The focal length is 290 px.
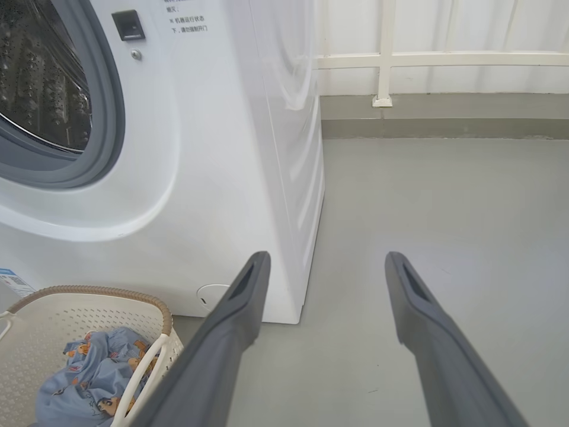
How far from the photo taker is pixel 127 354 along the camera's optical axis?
0.44m

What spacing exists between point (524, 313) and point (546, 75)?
985mm

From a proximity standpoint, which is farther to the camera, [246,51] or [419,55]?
[419,55]

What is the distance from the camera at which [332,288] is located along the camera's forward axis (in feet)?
1.80

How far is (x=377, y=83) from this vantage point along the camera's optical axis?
3.349ft

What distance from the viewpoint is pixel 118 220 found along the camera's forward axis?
0.41 metres

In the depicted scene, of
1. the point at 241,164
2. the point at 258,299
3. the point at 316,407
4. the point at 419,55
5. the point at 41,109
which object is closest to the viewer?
the point at 258,299

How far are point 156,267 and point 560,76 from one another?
4.551 ft

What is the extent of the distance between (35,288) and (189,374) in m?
0.67

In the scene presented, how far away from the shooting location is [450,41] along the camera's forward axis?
0.88m

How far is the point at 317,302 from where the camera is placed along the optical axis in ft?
1.74

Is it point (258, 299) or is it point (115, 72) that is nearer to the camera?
point (258, 299)

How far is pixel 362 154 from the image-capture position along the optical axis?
0.93 m

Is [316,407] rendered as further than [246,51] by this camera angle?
Yes

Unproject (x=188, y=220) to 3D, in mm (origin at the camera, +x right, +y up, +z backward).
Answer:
(-111, -9, -358)

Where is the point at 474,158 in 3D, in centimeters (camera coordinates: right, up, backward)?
(57.3, 16.9, -83.3)

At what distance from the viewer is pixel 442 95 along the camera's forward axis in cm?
105.9

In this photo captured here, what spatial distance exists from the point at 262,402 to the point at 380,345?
194 mm

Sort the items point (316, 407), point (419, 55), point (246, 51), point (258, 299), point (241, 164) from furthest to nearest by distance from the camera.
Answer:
1. point (419, 55)
2. point (316, 407)
3. point (241, 164)
4. point (246, 51)
5. point (258, 299)

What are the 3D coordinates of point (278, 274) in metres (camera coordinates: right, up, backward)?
(-0.008, -0.080, -0.390)

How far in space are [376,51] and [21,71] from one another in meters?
0.92

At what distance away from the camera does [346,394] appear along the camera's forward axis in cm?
41.0

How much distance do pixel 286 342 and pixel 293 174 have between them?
0.906 ft
